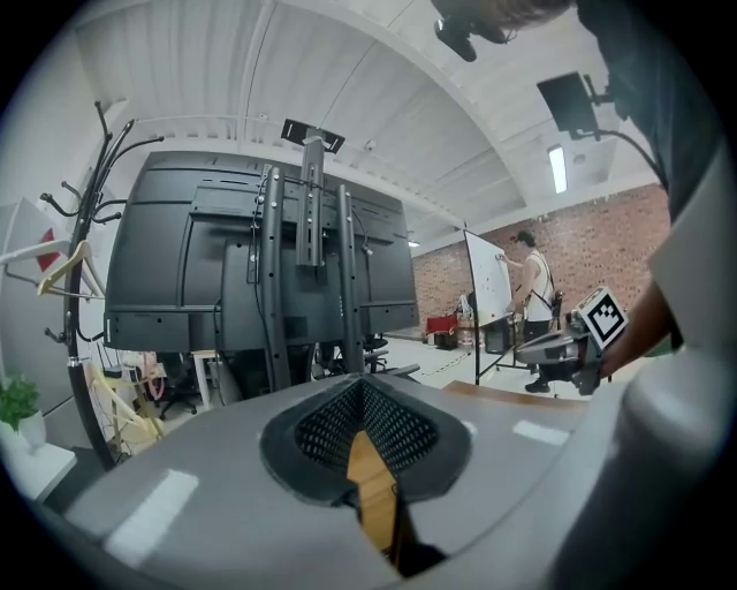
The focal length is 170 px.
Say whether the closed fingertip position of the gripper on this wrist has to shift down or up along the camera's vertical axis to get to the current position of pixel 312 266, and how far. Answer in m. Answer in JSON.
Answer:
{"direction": "up", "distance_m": 0.137}

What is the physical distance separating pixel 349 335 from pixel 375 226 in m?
0.40

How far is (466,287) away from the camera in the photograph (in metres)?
3.50

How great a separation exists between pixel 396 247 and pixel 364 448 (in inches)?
29.76

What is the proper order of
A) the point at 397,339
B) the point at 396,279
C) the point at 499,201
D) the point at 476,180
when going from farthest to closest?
the point at 397,339 → the point at 499,201 → the point at 476,180 → the point at 396,279

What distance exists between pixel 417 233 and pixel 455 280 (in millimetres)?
1411

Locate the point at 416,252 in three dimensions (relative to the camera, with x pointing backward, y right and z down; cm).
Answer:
(-467.5, 143.2, -114.0)

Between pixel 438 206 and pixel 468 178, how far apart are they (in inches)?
33.77

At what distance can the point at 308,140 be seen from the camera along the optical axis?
19.29 inches

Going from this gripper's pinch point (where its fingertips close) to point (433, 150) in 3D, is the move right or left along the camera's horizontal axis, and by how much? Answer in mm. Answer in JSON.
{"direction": "right", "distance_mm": 824}

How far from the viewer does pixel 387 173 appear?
2102mm

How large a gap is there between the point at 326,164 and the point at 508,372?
361.2 cm

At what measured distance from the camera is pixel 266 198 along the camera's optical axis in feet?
1.25

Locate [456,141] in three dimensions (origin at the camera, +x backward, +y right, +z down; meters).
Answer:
(-1.500, 1.069, -1.784)

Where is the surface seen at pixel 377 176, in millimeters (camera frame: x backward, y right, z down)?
(-2175, 171, -1646)

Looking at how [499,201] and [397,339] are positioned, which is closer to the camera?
[499,201]

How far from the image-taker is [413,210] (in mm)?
2903

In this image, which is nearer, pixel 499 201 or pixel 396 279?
pixel 396 279

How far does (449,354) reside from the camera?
3.14 m

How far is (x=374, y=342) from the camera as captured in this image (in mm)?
2874

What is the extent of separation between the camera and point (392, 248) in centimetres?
76.1

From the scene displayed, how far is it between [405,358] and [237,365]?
116.07 inches

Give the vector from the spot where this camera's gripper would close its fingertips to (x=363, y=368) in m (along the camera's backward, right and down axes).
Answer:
(-0.350, -0.013, 0.154)

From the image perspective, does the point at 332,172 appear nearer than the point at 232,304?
No

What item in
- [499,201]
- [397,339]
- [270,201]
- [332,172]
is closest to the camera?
[270,201]

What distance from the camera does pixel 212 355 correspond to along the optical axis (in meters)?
1.38

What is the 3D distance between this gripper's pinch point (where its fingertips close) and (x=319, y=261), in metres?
0.42
